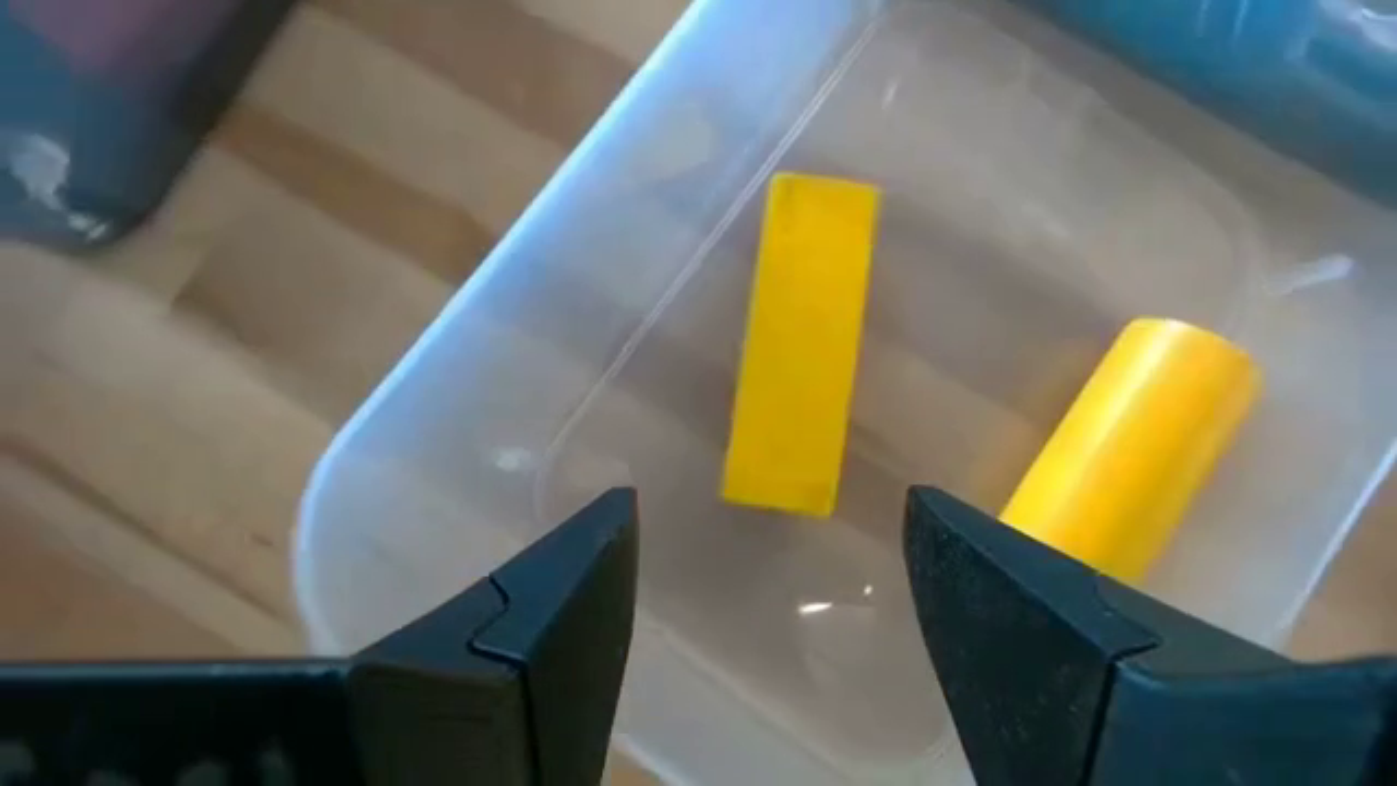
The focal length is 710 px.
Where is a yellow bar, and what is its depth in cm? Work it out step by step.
Location: (821, 208)
Edges: (777, 507), (826, 177)
Size in pixels = sqrt((826 - 777)^2 + (507 - 177)^2) = 334 px
Physical size: about 7.6 cm
Distance = focal length * physical size / size in pixels = 710 * 7.6 / 334 = 16.2 cm
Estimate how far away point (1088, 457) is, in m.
0.149
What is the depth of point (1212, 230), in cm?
18.0
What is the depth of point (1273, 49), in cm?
15.2
